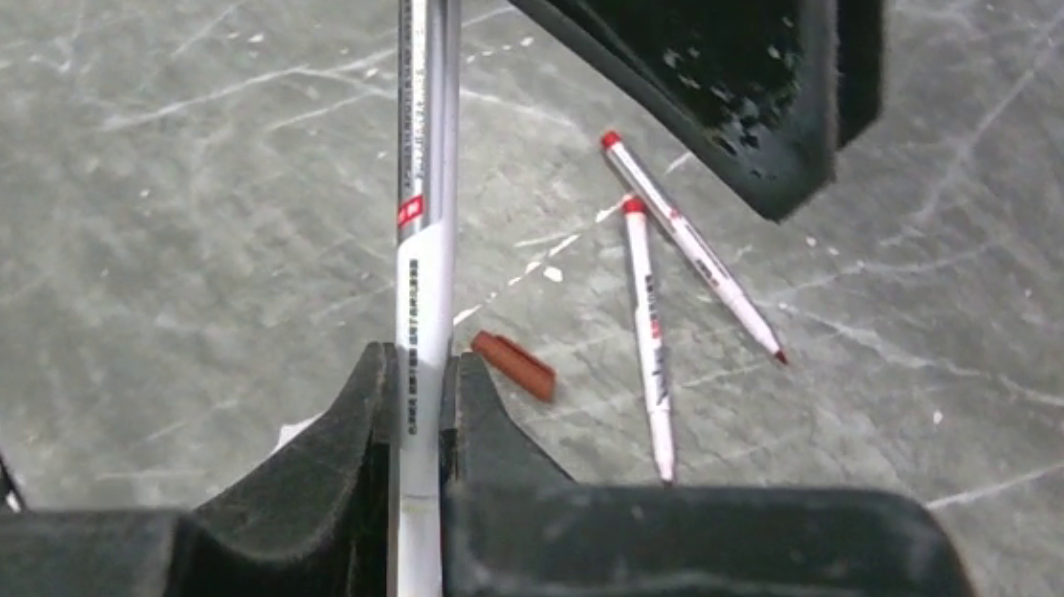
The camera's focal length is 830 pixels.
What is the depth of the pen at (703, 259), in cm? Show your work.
Real size ≈ 13.4 cm
Endpoints: (603, 137), (787, 362)
Size in pixels = √((787 - 603)² + (362 - 137)²) = 291 px
Distance from the camera = focal length · real size / size in pixels = 830 · 13.4 / 291 = 38.2 cm
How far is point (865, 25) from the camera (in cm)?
17.4
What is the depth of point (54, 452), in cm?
37.5
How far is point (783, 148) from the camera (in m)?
0.129
